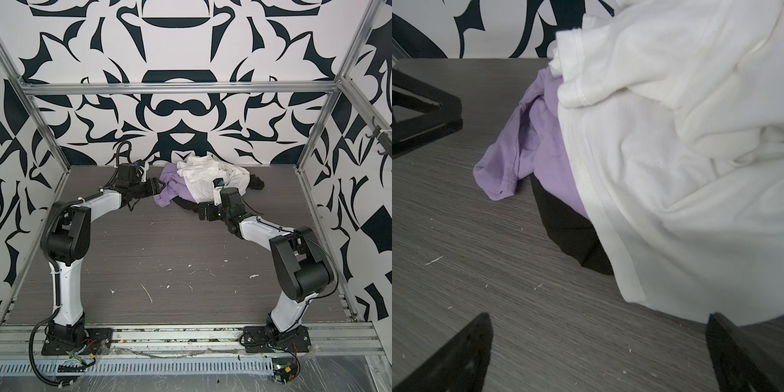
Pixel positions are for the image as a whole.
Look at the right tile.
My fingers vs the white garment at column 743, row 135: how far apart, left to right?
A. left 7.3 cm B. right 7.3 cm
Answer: B
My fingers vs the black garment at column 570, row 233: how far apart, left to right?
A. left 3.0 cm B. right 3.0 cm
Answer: A
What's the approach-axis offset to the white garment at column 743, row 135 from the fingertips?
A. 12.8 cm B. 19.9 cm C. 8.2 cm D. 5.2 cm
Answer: D
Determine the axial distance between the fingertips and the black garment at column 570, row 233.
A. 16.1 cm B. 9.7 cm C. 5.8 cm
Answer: B
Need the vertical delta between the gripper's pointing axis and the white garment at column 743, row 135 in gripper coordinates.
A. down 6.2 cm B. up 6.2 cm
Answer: B
